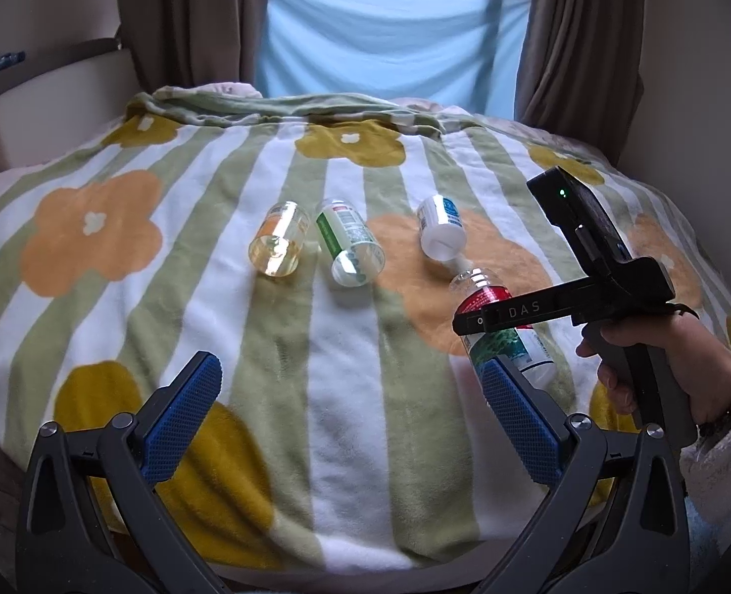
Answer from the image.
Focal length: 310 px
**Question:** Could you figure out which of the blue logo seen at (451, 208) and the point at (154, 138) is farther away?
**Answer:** point at (154, 138)

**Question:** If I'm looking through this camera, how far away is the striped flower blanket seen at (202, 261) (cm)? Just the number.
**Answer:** 36.6

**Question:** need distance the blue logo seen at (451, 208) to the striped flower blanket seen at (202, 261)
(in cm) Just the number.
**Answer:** 34.2

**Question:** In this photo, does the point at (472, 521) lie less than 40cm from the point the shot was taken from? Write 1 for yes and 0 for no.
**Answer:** 1

